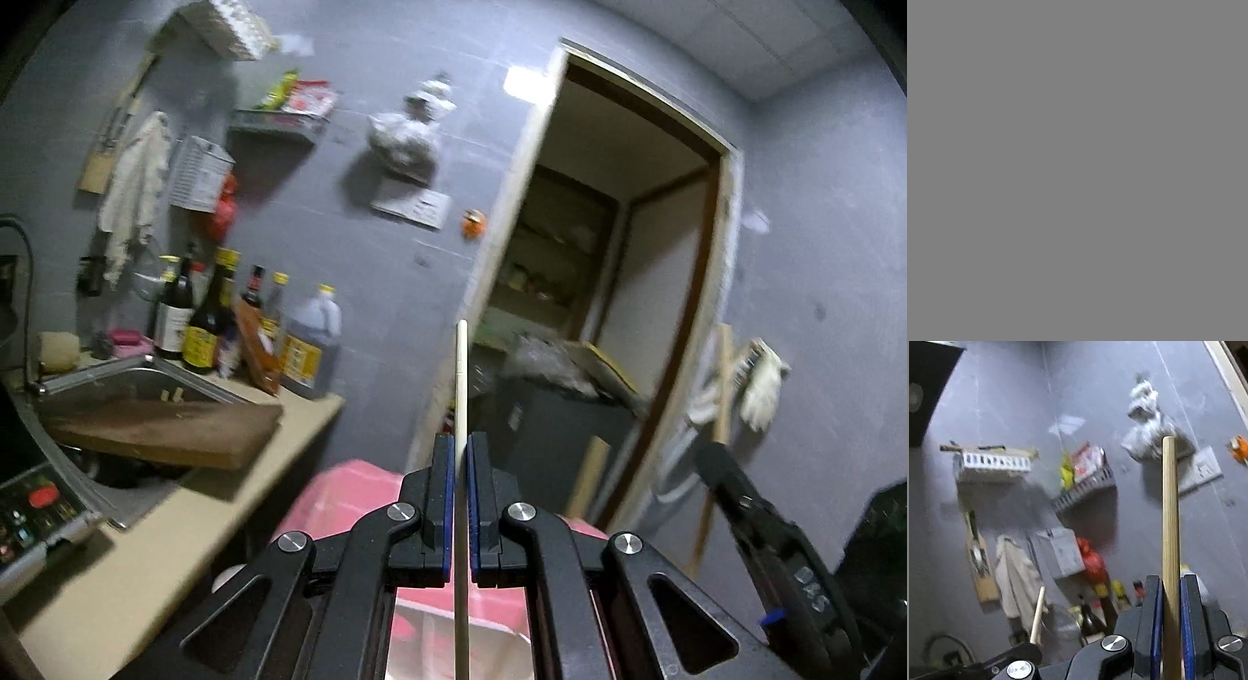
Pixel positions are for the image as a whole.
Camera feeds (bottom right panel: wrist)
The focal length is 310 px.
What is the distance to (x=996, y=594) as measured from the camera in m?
0.920

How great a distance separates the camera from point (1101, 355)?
115.0 cm

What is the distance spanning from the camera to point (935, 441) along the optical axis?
3.190 feet

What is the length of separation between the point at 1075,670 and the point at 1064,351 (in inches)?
59.60

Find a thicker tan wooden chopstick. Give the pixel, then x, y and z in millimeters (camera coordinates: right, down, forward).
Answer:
(1169, 511), at (40, 1, 131)

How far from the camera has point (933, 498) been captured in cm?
91.2

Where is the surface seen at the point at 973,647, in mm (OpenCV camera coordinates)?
(-336, 395, 812)

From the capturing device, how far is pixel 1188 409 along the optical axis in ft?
2.817

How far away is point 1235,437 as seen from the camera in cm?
72.7

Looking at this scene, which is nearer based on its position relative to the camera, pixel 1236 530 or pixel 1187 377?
pixel 1236 530

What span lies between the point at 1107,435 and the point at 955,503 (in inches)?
23.64

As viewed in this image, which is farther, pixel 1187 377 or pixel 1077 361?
pixel 1077 361

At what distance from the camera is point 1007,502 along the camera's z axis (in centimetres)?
108.3

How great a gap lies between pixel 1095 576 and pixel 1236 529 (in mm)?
543

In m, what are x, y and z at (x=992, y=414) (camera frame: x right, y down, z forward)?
(-0.367, -0.373, 1.163)

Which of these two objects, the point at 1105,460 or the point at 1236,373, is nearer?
the point at 1236,373

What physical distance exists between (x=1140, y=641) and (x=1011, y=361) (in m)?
1.492

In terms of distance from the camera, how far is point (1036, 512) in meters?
1.144
